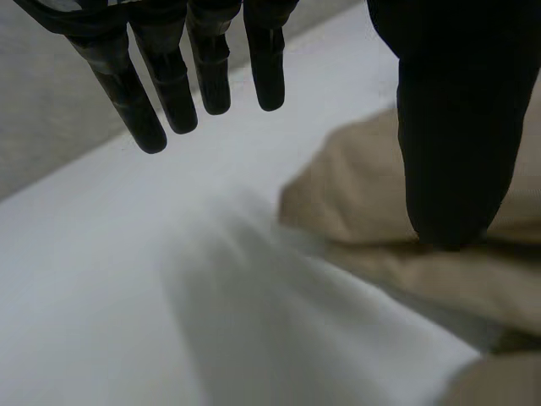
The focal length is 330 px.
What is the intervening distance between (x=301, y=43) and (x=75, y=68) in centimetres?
39.5

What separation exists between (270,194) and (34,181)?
45.0 centimetres

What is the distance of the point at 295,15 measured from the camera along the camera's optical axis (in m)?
0.670

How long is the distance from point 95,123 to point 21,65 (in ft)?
0.396

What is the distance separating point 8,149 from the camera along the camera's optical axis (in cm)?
50.4

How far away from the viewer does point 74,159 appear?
55.3cm

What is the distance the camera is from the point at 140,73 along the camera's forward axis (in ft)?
1.842

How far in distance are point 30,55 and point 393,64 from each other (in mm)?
507

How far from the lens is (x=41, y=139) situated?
0.521 metres

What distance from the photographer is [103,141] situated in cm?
56.7

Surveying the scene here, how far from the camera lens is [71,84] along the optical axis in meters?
0.516

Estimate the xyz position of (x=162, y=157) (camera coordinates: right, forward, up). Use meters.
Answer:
(-0.141, 0.431, 0.063)

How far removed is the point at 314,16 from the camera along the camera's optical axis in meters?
0.694

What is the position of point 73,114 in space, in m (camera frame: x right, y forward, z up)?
(-0.319, 0.533, 0.148)

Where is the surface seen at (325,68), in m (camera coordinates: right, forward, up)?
(0.076, 0.465, 0.193)

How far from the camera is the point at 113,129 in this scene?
22.45 inches

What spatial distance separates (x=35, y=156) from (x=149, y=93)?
8.17 inches

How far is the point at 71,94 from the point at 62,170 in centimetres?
12.2
